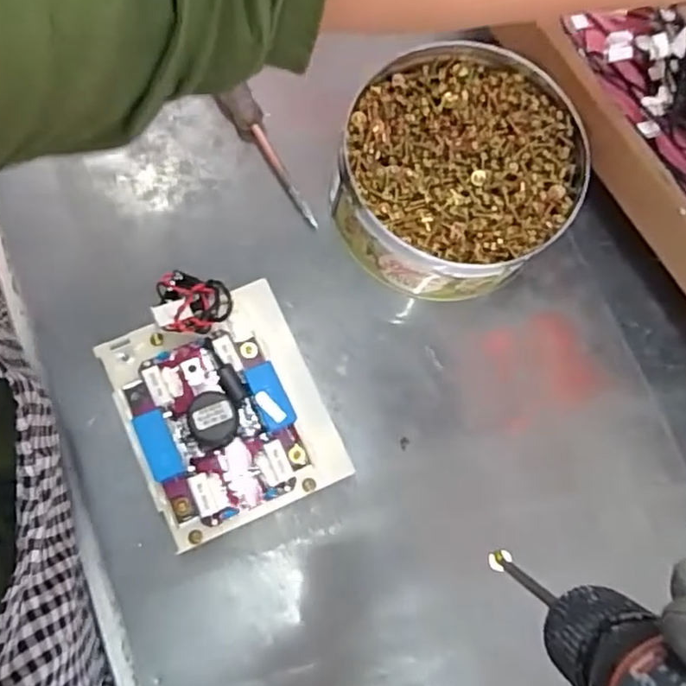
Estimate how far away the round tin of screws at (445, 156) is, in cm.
41.8
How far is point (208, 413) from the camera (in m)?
0.339
